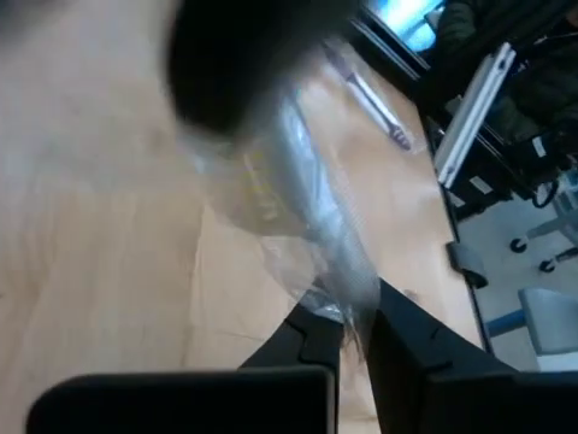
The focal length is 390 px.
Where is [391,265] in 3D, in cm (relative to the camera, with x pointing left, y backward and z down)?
(-6.5, -24.3, 3.1)

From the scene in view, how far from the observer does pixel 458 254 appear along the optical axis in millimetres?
302

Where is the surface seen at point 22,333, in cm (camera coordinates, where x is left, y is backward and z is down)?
(7.2, -10.9, 3.2)

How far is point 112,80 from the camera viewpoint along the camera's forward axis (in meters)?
0.170

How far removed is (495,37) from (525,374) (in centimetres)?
42.8

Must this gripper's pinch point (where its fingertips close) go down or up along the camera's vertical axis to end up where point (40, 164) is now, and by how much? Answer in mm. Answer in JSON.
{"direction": "up", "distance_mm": 37}

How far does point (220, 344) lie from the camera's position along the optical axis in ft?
0.473

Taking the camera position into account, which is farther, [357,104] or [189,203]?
[357,104]

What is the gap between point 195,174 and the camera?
0.175 m

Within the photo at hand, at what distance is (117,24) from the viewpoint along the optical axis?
0.187m

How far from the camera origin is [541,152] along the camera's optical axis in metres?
0.516

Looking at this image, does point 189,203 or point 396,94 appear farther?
point 396,94

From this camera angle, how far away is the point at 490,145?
1.647 feet

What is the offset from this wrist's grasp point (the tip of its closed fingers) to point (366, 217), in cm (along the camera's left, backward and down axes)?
(-3.3, -14.1, -2.0)

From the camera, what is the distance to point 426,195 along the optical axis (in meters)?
0.328

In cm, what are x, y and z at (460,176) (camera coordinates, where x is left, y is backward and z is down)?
(-23.4, -51.7, -5.5)

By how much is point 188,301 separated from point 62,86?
0.311ft

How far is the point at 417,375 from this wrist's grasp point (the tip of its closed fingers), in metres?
0.050

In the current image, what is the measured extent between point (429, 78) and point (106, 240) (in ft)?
1.257

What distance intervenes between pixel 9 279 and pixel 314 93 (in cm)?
22.1

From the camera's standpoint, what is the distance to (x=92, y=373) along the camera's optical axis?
115 millimetres

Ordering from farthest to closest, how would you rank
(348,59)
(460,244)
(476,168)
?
1. (476,168)
2. (348,59)
3. (460,244)

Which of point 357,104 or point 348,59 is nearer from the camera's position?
point 357,104

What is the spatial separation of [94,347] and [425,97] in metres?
0.402

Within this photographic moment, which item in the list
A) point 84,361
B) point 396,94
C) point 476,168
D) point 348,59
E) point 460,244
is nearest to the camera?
point 84,361

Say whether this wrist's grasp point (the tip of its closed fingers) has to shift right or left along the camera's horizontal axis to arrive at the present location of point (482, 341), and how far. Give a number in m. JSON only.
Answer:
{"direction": "right", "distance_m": 0.124}

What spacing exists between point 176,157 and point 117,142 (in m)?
0.024
